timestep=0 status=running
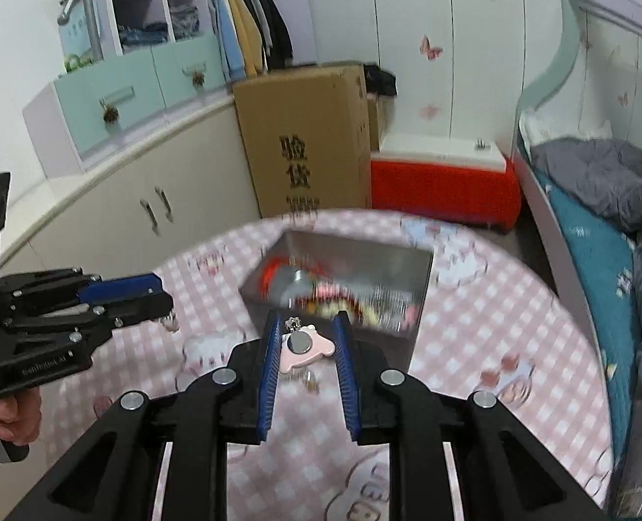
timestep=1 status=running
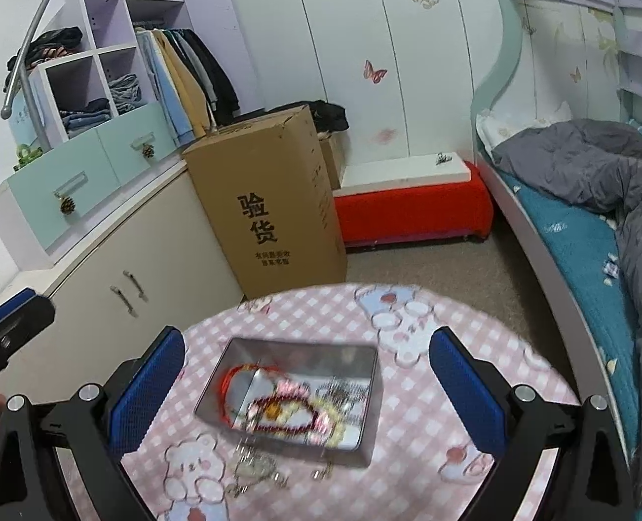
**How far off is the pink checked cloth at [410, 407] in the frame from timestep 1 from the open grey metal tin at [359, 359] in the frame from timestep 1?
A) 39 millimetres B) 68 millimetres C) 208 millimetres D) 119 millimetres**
B) 68 millimetres

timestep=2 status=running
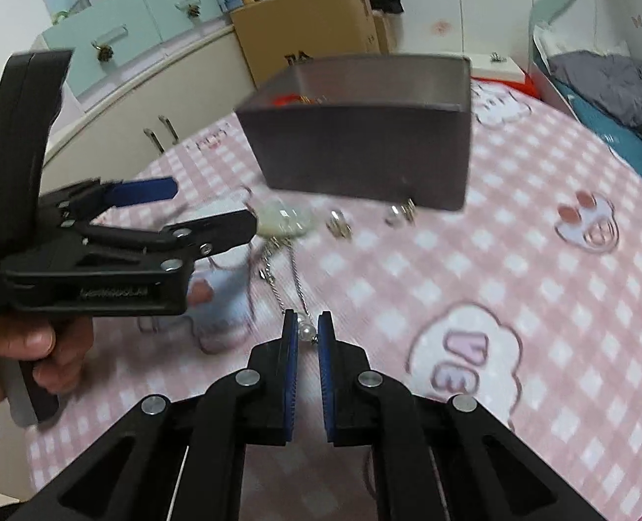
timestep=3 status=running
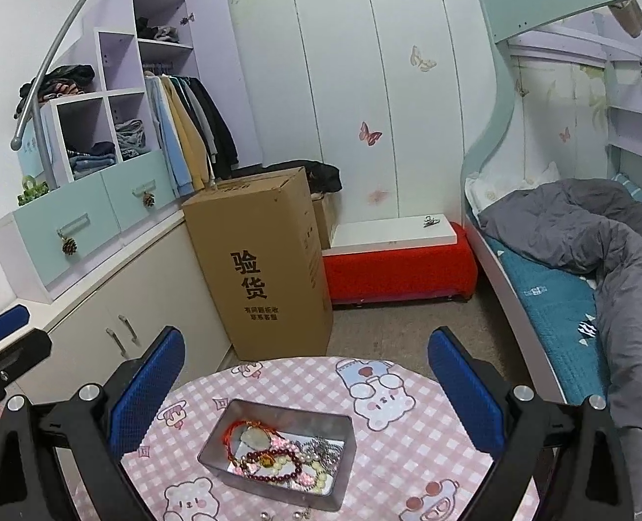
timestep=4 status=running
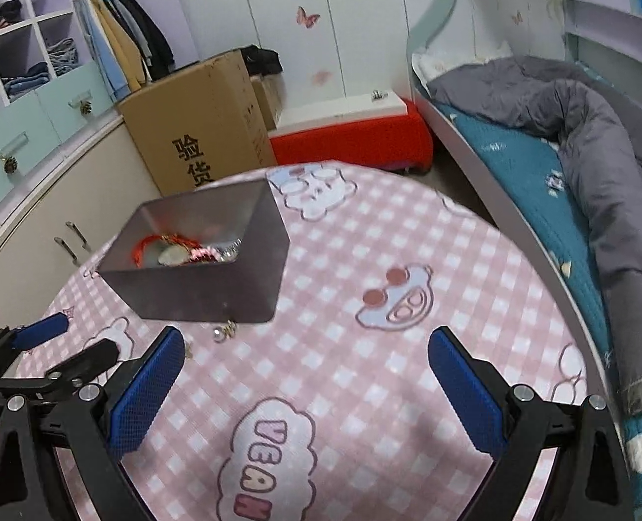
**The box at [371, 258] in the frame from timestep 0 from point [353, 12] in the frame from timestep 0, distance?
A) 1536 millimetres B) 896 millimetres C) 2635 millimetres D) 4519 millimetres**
A) 1536 millimetres

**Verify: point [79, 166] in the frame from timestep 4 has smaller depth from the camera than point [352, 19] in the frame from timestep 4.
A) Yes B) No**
A) Yes

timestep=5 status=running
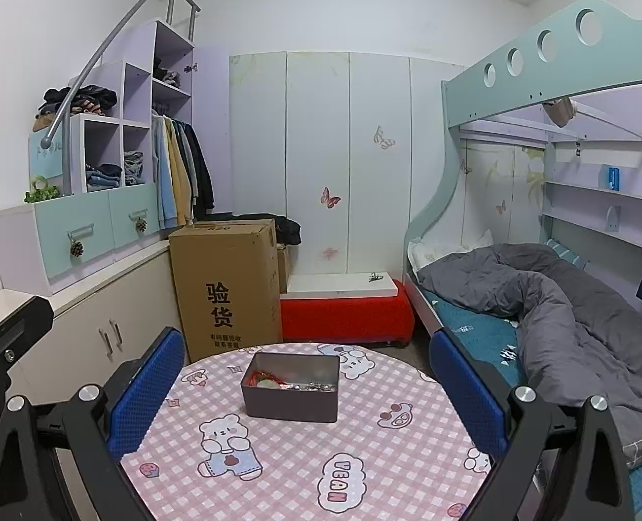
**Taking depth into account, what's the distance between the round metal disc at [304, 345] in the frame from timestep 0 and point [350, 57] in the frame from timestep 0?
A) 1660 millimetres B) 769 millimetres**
A) 1660 millimetres

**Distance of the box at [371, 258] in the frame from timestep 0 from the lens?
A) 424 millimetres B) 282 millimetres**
B) 282 millimetres

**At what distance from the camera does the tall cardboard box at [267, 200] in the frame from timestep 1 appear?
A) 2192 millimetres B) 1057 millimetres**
B) 1057 millimetres

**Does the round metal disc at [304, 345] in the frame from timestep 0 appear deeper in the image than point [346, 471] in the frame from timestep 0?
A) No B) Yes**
A) No

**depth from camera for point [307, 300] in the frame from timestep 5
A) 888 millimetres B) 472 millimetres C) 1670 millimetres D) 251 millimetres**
C) 1670 millimetres

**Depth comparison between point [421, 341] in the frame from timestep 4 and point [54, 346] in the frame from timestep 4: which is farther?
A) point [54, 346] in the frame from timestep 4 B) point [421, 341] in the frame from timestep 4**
A) point [54, 346] in the frame from timestep 4

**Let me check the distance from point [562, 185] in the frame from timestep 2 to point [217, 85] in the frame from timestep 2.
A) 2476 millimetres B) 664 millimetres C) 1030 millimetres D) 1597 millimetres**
C) 1030 millimetres

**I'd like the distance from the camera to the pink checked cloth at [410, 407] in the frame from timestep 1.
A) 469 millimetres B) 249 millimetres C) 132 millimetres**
B) 249 millimetres

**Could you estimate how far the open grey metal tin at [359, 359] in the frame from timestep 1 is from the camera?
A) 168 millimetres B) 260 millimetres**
B) 260 millimetres

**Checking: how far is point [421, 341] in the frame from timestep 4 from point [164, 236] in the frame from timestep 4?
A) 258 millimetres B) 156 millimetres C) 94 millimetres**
A) 258 millimetres

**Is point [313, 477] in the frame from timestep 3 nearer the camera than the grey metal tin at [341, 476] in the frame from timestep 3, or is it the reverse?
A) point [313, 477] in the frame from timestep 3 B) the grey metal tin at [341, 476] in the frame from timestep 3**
B) the grey metal tin at [341, 476] in the frame from timestep 3

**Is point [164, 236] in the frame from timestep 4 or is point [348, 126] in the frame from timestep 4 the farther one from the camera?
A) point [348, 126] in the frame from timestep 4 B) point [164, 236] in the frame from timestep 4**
A) point [348, 126] in the frame from timestep 4

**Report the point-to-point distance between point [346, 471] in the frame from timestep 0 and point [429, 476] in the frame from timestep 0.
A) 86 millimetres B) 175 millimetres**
B) 175 millimetres

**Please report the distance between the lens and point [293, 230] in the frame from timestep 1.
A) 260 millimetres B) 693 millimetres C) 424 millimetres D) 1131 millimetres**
D) 1131 millimetres

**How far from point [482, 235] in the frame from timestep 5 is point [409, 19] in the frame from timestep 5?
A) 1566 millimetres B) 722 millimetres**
A) 1566 millimetres

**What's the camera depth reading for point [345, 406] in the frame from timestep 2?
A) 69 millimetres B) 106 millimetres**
A) 69 millimetres

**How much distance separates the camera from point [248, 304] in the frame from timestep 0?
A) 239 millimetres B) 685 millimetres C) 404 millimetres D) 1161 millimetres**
A) 239 millimetres

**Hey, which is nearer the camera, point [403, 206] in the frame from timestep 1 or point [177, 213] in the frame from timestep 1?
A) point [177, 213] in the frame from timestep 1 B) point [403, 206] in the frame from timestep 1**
A) point [177, 213] in the frame from timestep 1

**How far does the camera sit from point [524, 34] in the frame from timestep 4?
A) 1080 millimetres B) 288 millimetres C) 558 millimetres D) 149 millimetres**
A) 1080 millimetres

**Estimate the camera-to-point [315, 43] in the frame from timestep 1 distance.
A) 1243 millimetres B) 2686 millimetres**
A) 1243 millimetres

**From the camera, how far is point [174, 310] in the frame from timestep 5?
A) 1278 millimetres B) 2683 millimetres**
A) 1278 millimetres

